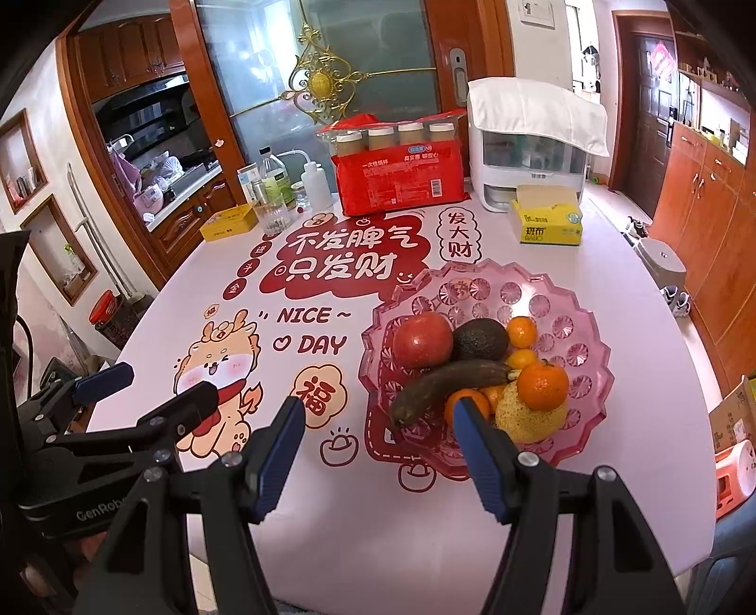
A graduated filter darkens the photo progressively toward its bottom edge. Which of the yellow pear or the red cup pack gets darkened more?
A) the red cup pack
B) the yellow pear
B
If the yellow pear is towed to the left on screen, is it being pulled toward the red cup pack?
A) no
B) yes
B
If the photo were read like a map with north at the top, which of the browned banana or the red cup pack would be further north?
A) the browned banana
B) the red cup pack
B
